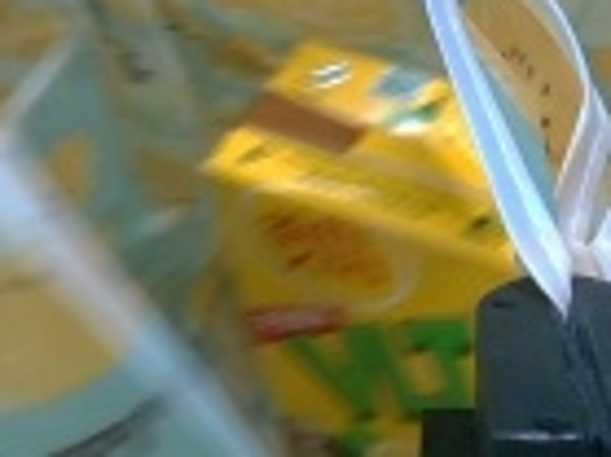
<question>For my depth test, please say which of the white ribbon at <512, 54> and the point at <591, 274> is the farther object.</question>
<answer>It would be the white ribbon at <512, 54>.</answer>
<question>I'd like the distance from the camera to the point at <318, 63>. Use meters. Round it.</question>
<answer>The point at <318, 63> sits about 0.19m away.</answer>
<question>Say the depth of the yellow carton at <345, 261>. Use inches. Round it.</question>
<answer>That's 7in.</answer>
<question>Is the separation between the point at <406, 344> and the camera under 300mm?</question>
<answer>yep</answer>
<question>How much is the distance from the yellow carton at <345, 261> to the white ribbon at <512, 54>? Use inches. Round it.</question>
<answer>I get 2in.</answer>
